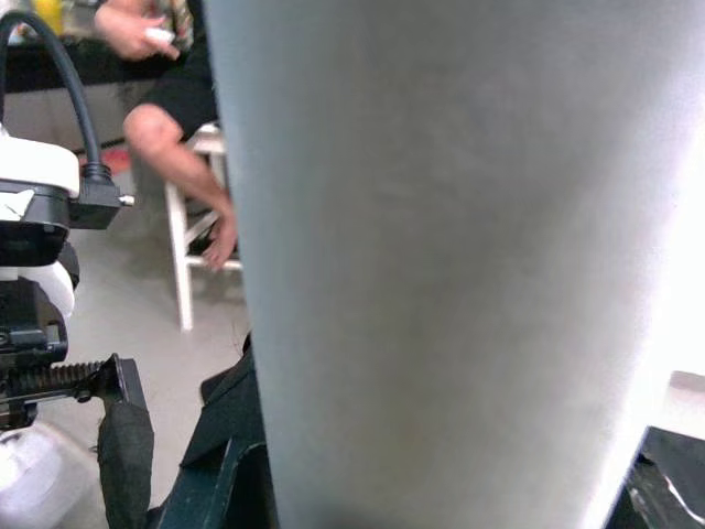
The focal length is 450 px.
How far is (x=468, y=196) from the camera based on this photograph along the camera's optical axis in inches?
1.78

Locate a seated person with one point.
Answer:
[177, 121]

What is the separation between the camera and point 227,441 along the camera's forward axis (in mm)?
66

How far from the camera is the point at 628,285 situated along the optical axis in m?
0.048

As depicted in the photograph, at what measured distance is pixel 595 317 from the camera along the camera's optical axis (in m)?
0.049

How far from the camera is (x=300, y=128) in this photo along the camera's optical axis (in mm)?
46

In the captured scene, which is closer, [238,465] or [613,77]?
[613,77]

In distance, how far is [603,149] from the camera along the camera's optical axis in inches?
1.73

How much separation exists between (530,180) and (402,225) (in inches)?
0.53

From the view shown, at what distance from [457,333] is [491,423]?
0.50 inches

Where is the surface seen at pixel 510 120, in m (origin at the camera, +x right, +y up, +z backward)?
(0.015, 0.014, -0.044)

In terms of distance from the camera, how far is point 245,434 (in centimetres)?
6.6

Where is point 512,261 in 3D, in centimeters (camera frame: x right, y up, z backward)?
(1.6, 0.0, -4.7)

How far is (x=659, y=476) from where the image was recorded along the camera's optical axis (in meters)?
0.061

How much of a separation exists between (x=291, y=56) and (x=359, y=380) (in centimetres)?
3.6

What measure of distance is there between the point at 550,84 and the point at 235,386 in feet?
0.210
